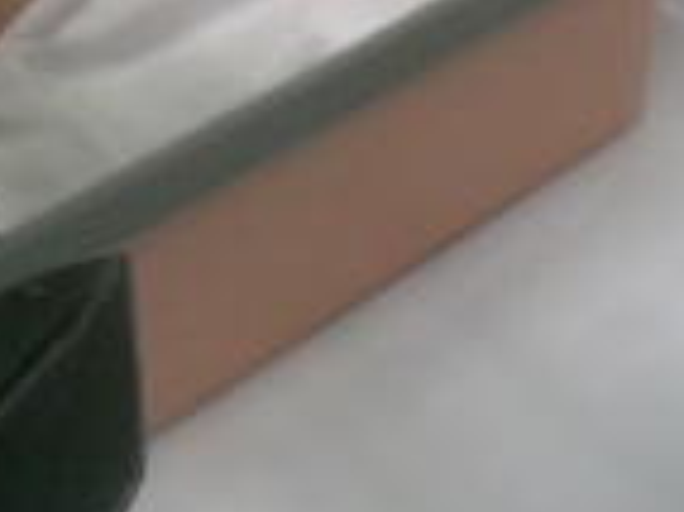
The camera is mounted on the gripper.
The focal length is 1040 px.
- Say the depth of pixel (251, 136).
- 22.5 centimeters
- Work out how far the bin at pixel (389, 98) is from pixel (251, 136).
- 3.9 centimeters
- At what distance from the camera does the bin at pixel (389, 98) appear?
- 24.7 centimeters
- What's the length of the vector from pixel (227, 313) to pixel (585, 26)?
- 12.2 centimeters
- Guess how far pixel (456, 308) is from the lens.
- 29.0 centimeters
